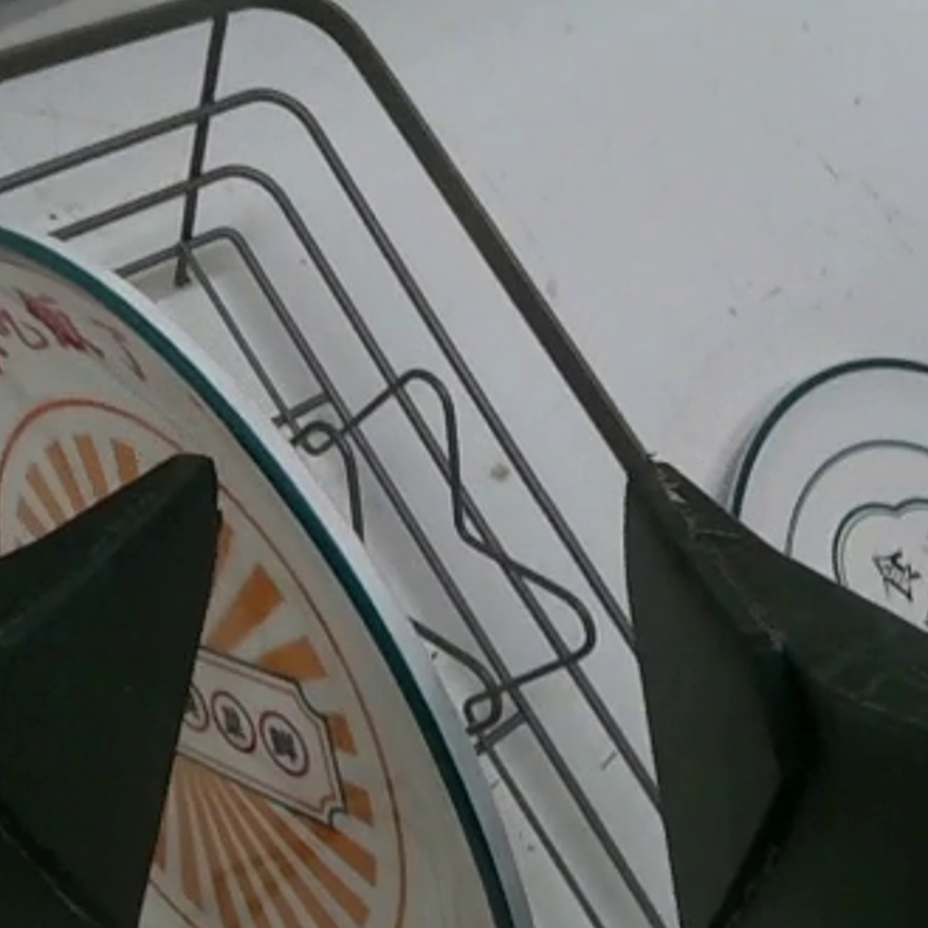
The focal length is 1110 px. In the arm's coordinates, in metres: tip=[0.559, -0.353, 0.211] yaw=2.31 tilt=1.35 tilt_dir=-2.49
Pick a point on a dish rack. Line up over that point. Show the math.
Dish rack: at (291, 314)
Where the gripper would land: (197, 689)
Offset right in the picture ≈ 0.017 m
Offset up in the picture ≈ 0.118 m
Picture right, in the arm's axes = (cos(yaw), sin(yaw)) = (cos(2.31), sin(2.31)) = (-0.674, 0.739)
Picture up, in the arm's axes = (-sin(yaw), cos(yaw)) = (-0.739, -0.674)
Move = offset right * picture right + offset up * picture up = 0.017 * (-0.674, 0.739) + 0.118 * (-0.739, -0.674) = (-0.099, -0.067) m
Target = tip + move = (0.559, -0.353) + (-0.099, -0.067) = (0.460, -0.420) m
Length of the move = sqrt((-0.099)^2 + (-0.067)^2) = 0.120 m
Lined up already (within 0.02 m)? 0.120 >= 0.02, so no
